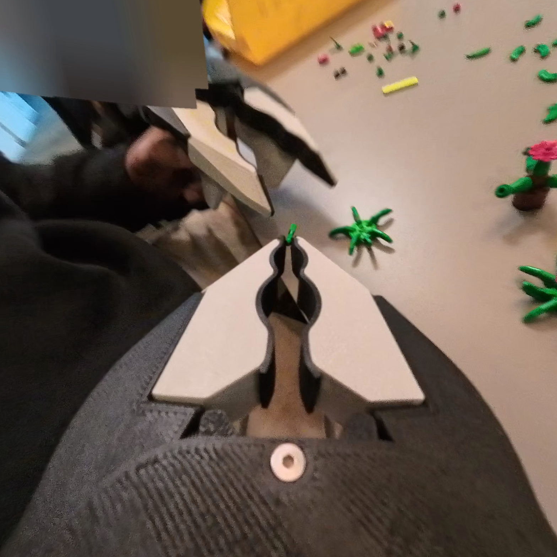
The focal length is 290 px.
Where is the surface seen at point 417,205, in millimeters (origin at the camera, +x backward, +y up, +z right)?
(-193, 52, 98)

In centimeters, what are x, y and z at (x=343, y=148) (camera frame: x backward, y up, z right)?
(-25.7, 12.2, 6.2)

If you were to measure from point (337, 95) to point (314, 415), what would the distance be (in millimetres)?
323

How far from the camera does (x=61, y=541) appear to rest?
0.045 metres

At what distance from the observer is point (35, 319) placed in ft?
0.571

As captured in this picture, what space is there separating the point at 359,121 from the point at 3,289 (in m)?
0.303

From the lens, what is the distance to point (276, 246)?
122 millimetres

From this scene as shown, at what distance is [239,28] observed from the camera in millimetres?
402

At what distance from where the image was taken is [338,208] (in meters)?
0.220

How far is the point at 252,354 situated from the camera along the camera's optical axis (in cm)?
7.5

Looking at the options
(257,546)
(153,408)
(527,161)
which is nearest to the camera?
(257,546)

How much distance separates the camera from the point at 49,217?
30.8 centimetres

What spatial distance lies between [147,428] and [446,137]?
263mm

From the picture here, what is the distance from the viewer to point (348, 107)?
289mm

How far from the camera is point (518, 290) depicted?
14.2 centimetres

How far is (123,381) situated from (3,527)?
0.394ft

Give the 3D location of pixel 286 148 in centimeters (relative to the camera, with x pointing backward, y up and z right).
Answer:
(-20.4, 9.6, 0.7)

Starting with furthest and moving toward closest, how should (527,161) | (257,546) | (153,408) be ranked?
(527,161) > (153,408) > (257,546)

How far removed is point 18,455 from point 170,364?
0.121 meters

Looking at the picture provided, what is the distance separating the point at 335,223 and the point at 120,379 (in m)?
0.177

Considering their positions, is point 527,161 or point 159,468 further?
point 527,161
